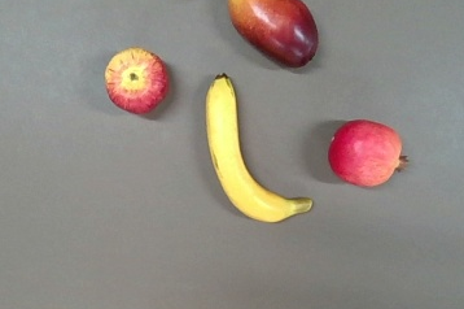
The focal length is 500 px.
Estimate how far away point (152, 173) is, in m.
0.629
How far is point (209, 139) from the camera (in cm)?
58.9
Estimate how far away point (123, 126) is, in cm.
62.0
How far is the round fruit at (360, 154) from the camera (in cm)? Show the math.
Physical size ≈ 7.9 cm
Edges: (330, 165), (400, 140)
Size in pixels = sqrt((400 - 330)^2 + (165 - 140)^2) = 74 px
Depth = focal length * physical size / size in pixels = 500 * 7.9 / 74 = 53.4 cm
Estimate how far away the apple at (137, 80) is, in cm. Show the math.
Physical size ≈ 6.9 cm
Edges: (108, 66), (165, 95)
Size in pixels = sqrt((165 - 108)^2 + (95 - 66)^2) = 64 px
Depth = focal length * physical size / size in pixels = 500 * 6.9 / 64 = 53.9 cm
